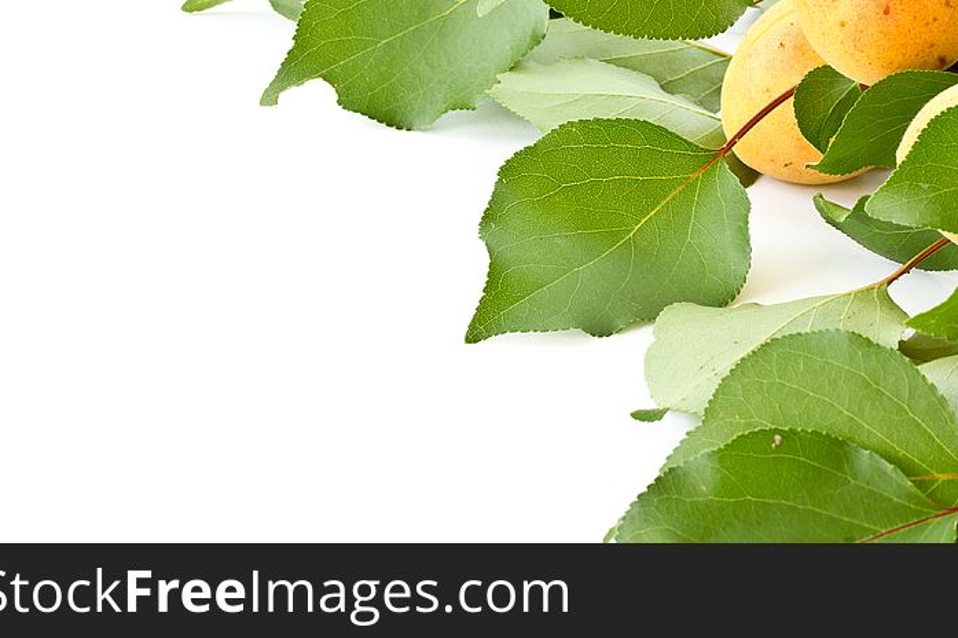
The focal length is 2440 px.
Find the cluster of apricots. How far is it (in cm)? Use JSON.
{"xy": [881, 17], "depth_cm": 56.4}
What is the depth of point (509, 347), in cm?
60.0
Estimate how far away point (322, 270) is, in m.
0.633
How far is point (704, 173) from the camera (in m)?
0.610
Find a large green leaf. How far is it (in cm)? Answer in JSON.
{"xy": [782, 495], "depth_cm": 49.4}
